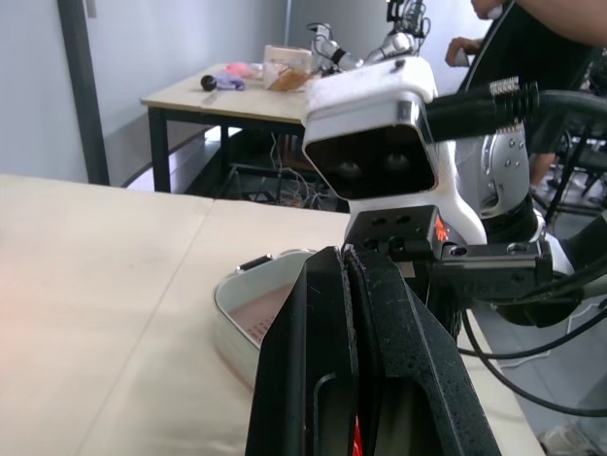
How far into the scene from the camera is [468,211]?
0.512ft

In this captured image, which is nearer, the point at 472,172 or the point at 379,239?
the point at 379,239

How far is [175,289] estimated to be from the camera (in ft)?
1.59

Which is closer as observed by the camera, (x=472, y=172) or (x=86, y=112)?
(x=472, y=172)

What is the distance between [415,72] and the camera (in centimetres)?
11.9

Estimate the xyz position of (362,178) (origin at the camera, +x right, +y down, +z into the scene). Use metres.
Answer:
(0.023, -0.019, 0.146)

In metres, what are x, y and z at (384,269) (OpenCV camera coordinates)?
(0.016, 0.008, 0.077)

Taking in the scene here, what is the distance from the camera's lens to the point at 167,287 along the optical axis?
48.9cm

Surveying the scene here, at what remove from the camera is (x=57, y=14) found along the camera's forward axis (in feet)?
3.12

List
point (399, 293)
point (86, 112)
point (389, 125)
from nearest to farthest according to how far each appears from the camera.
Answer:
point (399, 293) < point (389, 125) < point (86, 112)

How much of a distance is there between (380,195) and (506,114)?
0.05 m

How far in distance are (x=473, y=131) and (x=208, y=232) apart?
0.55 m

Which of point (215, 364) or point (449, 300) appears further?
point (215, 364)

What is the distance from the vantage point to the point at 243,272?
39.4cm

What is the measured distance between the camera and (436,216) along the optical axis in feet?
0.49

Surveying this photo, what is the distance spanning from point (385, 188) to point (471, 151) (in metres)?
0.10

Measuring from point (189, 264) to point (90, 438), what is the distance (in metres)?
0.26

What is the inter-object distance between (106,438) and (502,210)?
13.93 inches

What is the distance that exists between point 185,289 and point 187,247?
0.347 ft

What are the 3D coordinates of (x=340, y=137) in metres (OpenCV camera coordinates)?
(0.012, -0.030, 0.127)

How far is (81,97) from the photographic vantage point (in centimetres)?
103.9

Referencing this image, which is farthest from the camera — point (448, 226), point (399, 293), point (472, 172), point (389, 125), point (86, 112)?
point (86, 112)

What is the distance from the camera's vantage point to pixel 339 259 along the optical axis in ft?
0.27
